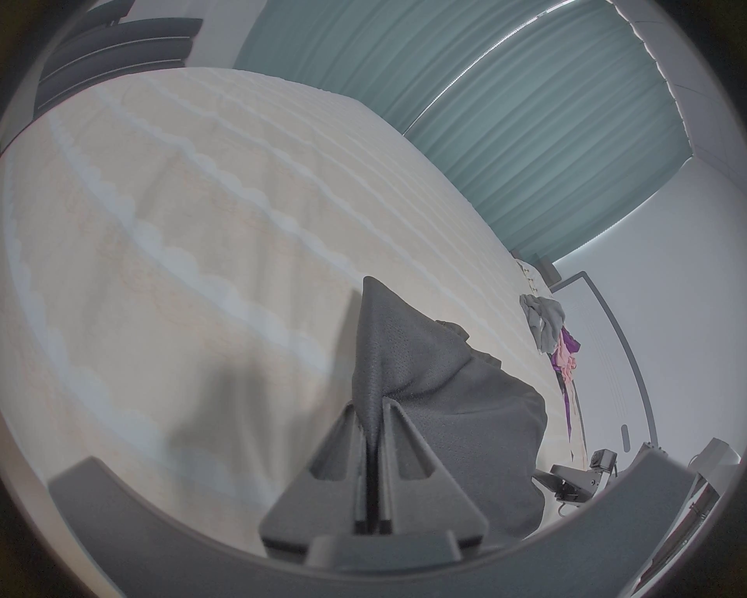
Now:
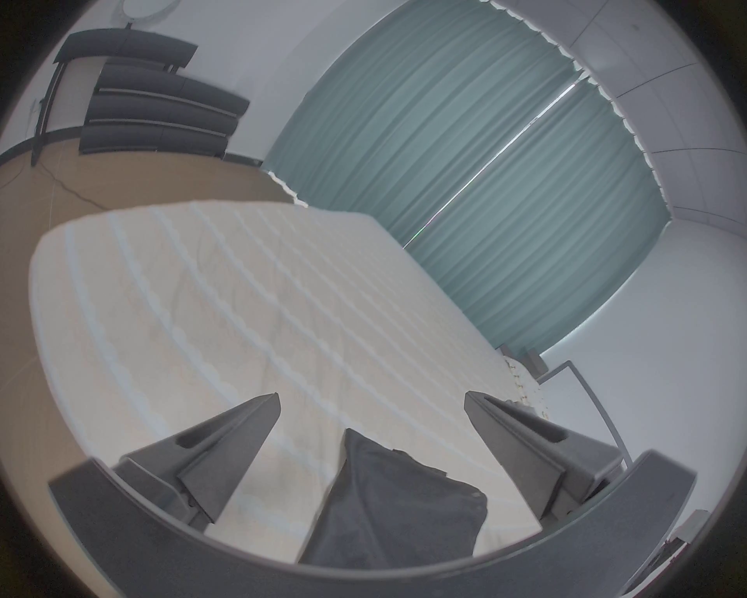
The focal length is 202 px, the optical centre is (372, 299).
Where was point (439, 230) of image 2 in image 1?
[441, 116]
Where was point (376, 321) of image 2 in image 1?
[369, 163]
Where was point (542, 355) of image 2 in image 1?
[554, 264]
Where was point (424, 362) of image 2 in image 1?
[438, 222]
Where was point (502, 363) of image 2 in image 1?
[516, 264]
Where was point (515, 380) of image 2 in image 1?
[530, 283]
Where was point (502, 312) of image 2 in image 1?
[514, 212]
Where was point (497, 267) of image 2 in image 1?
[509, 160]
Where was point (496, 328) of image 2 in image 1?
[507, 230]
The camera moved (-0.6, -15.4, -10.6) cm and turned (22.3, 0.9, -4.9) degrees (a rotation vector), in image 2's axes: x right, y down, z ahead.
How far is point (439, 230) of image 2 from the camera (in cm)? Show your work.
Same point in image 1: (441, 116)
Lens distortion: too large to triangulate
Estimated depth ≈ 152.1 cm
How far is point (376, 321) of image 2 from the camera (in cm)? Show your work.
Same point in image 1: (369, 163)
Lens distortion: too large to triangulate
Estimated depth ≈ 48.6 cm
